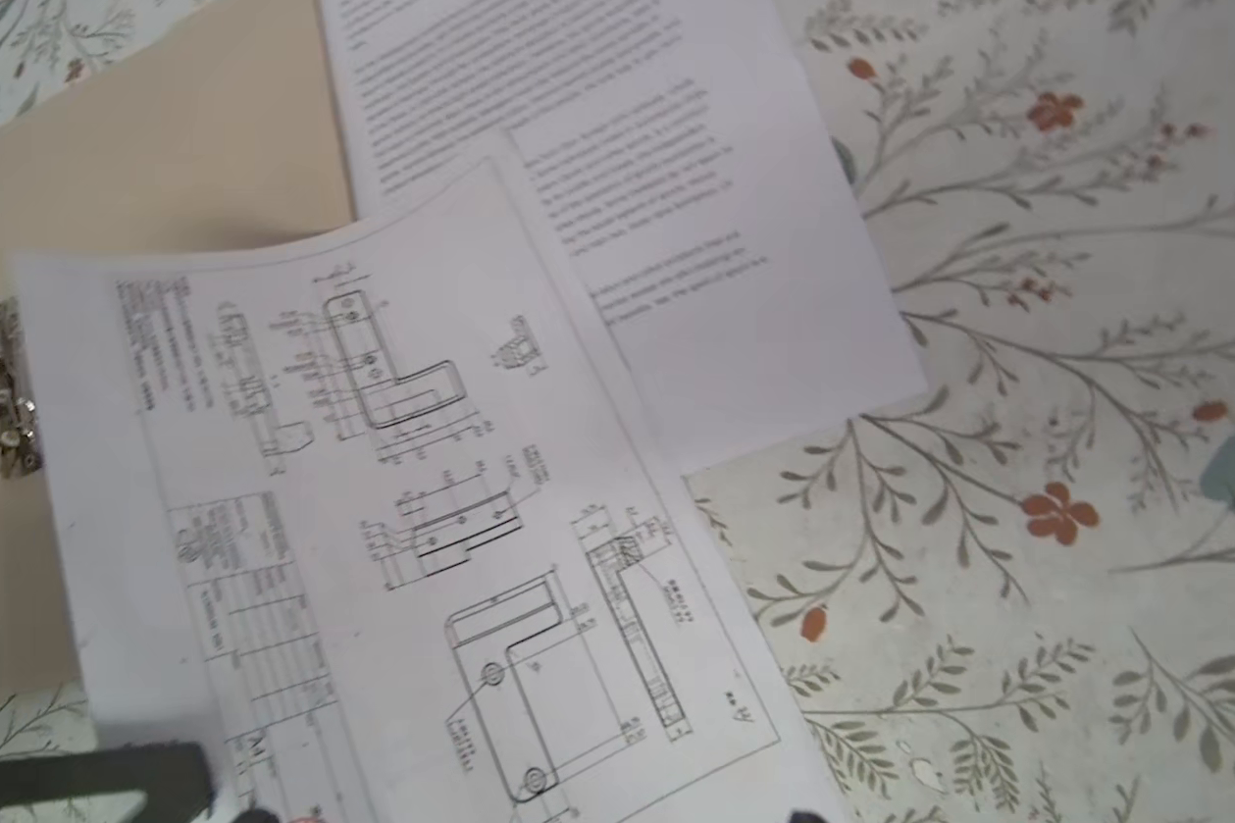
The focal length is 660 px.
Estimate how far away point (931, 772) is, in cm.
20.9
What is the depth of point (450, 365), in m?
0.28
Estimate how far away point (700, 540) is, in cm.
24.0
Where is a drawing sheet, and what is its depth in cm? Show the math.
Position in the image: (411, 566)
Edge pixels: (111, 746), (682, 484)
Span in pixels = √((682 − 111)² + (746 − 484)²) = 628 px
Physical span ≈ 19.7 cm
Distance from the camera = focal length × physical span / span in pixels = 660 × 19.7 / 628 = 20.7 cm
